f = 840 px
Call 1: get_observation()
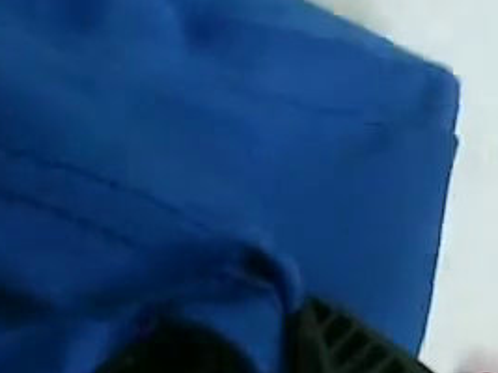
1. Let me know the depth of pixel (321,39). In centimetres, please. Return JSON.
{"estimate_cm": 17.7}
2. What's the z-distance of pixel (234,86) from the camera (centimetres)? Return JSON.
{"estimate_cm": 17.1}
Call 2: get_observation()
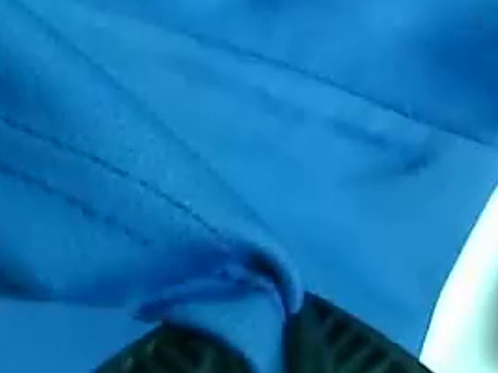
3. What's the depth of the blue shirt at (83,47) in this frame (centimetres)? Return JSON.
{"estimate_cm": 16.2}
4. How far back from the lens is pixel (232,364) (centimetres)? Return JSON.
{"estimate_cm": 12.0}
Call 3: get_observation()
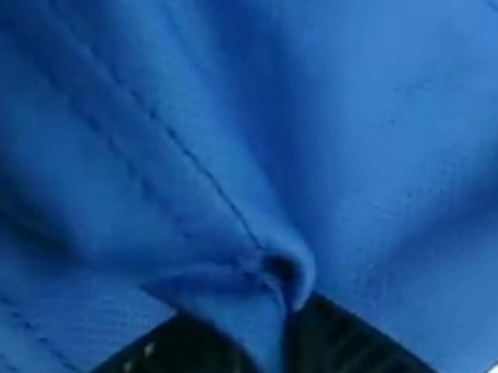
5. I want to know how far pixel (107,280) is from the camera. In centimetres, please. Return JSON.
{"estimate_cm": 12.4}
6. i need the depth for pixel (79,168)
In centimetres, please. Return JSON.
{"estimate_cm": 11.7}
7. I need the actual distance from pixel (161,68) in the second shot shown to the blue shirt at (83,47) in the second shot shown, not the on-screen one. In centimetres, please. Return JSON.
{"estimate_cm": 1.5}
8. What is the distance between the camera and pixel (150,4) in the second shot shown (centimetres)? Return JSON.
{"estimate_cm": 16.6}
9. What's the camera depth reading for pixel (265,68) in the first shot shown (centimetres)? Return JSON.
{"estimate_cm": 17.4}
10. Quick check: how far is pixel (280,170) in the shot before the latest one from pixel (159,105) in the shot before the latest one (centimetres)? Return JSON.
{"estimate_cm": 2.8}
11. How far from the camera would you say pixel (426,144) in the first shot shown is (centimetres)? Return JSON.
{"estimate_cm": 18.9}
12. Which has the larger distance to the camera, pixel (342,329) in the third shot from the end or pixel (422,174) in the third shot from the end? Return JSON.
{"estimate": "pixel (422,174) in the third shot from the end"}
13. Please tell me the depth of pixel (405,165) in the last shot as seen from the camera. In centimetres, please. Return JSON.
{"estimate_cm": 13.6}
